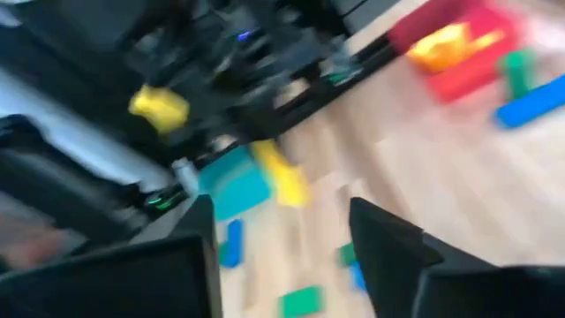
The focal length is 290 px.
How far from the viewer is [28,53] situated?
218.2 centimetres

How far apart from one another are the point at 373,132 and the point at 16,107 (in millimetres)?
3108

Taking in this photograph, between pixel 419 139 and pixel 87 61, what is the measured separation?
2.67m

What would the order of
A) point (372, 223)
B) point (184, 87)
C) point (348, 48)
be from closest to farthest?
point (372, 223), point (184, 87), point (348, 48)

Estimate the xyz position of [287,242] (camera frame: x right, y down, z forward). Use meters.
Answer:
(-0.001, 0.139, 0.482)

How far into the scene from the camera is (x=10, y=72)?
7.551 feet

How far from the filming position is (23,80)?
7.826 feet

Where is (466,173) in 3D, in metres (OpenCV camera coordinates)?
(0.224, 0.018, 0.358)

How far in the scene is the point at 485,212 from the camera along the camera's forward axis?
322mm

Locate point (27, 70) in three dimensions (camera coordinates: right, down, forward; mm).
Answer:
(-2083, -714, 2273)

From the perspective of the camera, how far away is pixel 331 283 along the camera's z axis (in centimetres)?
39.2

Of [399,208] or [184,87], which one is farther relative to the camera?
[399,208]

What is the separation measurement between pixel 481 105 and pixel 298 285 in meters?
0.36

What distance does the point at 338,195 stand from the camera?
1.537 ft

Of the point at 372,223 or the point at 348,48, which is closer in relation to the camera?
the point at 372,223

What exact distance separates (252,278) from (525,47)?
54.1 centimetres

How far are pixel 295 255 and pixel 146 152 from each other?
3102 millimetres

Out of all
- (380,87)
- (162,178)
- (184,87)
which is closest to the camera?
(184,87)

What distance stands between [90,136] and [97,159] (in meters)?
0.24

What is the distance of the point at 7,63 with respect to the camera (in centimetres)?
221.4

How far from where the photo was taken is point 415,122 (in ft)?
1.48

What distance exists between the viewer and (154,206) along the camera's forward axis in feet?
2.75

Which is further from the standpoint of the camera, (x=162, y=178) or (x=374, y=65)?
(x=162, y=178)
